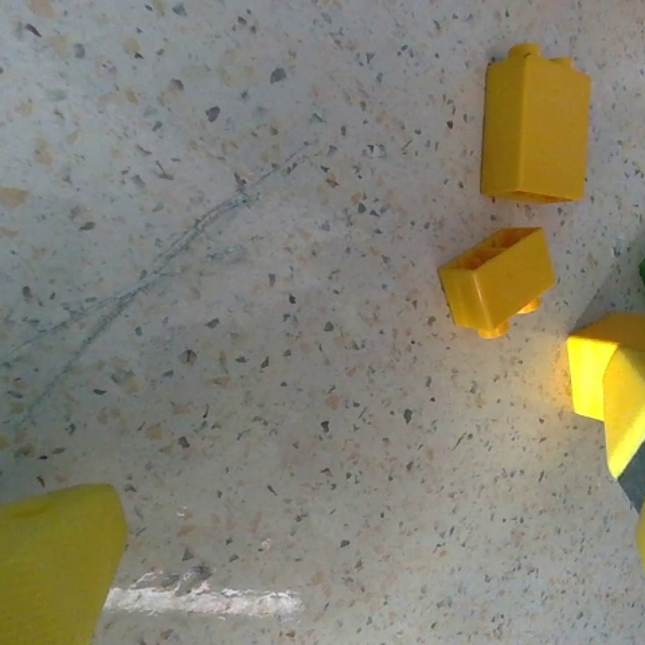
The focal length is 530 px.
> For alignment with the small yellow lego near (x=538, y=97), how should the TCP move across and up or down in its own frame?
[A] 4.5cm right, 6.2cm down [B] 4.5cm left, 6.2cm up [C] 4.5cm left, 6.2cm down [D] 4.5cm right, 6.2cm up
D
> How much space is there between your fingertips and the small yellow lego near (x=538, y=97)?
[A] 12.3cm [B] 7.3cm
A
